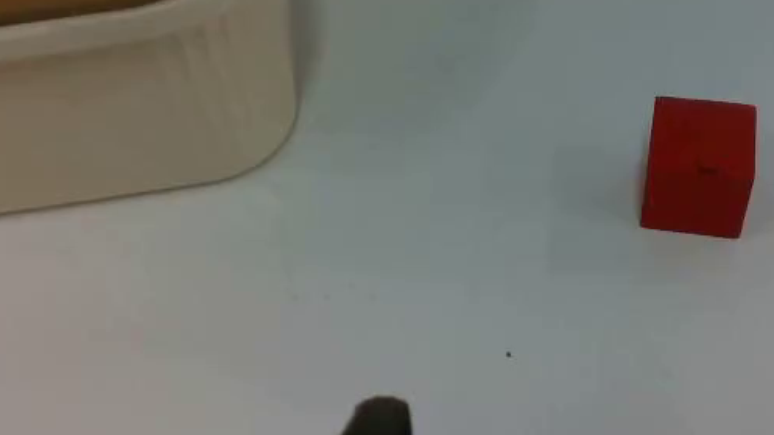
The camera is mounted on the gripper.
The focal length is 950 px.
(1) For my lab report, what is the width of the red block?
Options: 1.9 inches | 0.4 inches | 0.9 inches
Solution: 1.9 inches
(2) Checking: how far is the red block from my camera right now?
Options: 26.4 inches | 17.6 inches | 11.8 inches
Solution: 17.6 inches
